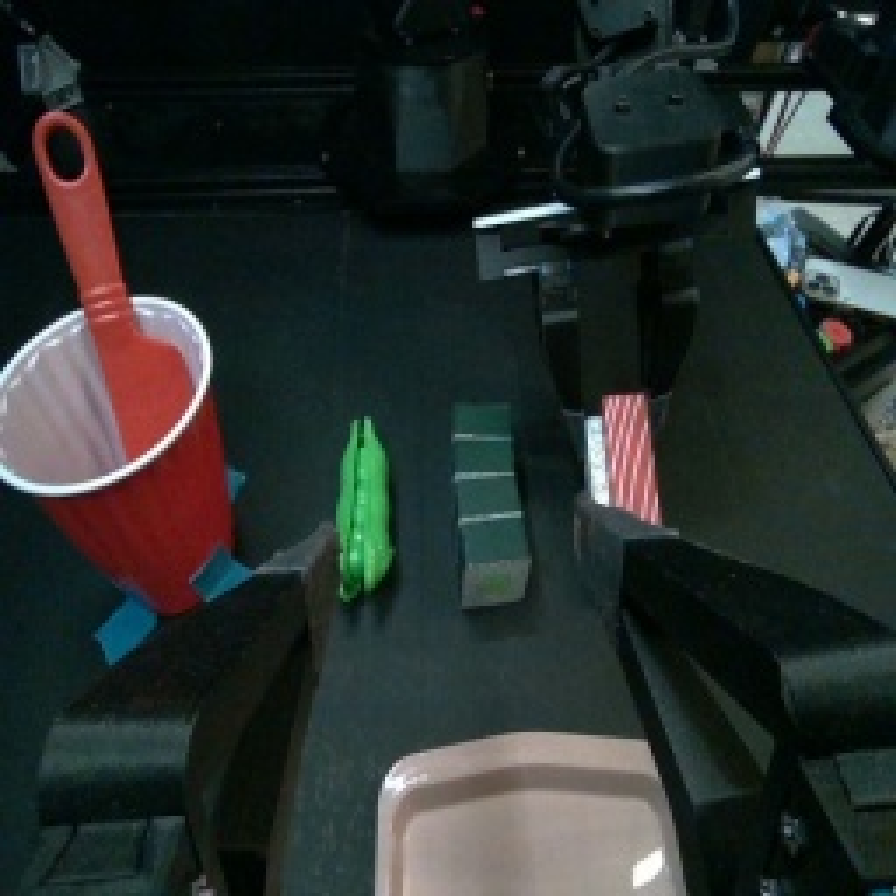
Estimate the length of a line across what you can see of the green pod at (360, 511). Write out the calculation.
Actual size: about 3.3 cm
Edges: (337, 511), (393, 511)
Apparent size = 393 - 337 = 56 px
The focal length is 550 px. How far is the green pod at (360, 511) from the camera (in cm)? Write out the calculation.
Distance from the camera = focal length * actual size / apparent size = 550 * 3.3 / 56 = 32.4 cm
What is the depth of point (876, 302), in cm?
46.8
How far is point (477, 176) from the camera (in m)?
0.508
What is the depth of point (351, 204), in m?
0.515
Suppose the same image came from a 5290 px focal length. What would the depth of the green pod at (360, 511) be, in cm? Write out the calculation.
Distance from the camera = focal length * actual size / apparent size = 5290 * 3.3 / 56 = 311.7 cm
